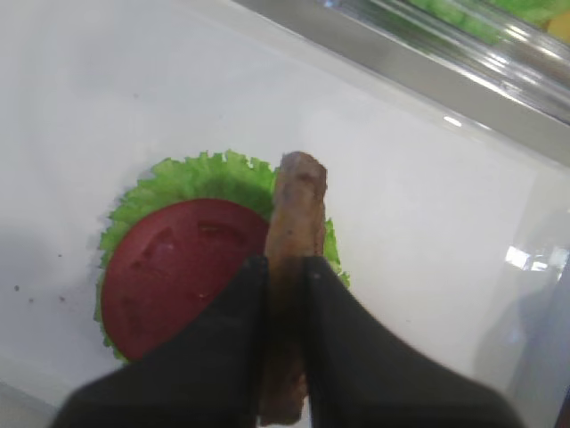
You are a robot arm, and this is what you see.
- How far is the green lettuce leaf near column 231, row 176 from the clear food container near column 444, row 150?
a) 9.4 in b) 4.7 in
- b
